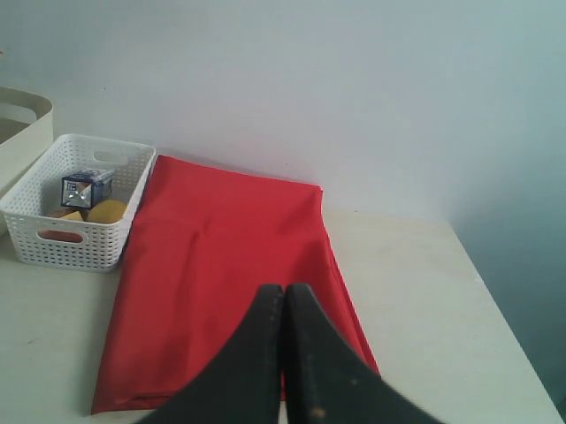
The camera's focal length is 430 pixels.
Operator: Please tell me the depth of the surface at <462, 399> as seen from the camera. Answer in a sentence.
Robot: Seen from the camera, the surface at <462, 399> lies at a depth of 52.3 centimeters.
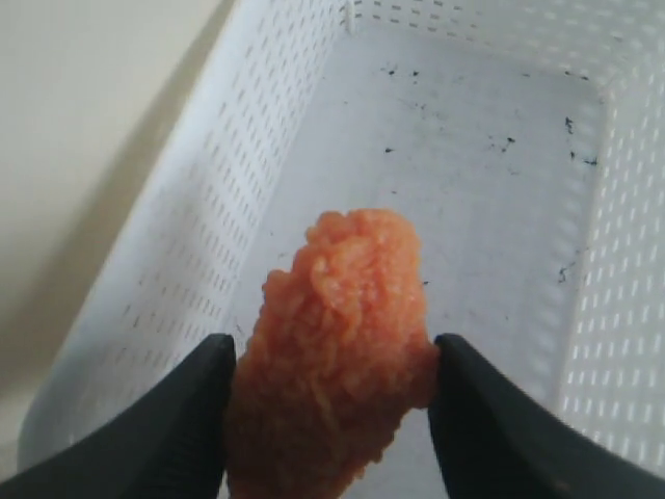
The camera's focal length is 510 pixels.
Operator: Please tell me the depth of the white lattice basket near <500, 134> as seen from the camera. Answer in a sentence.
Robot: Seen from the camera, the white lattice basket near <500, 134> lies at a depth of 22.2 centimeters.
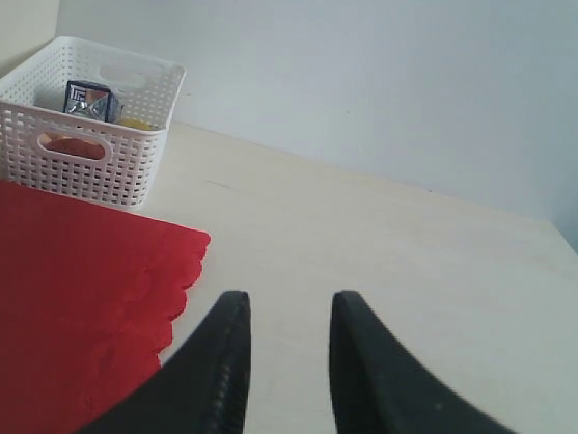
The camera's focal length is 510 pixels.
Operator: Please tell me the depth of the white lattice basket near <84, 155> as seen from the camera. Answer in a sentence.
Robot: Seen from the camera, the white lattice basket near <84, 155> lies at a depth of 44.8 centimeters.
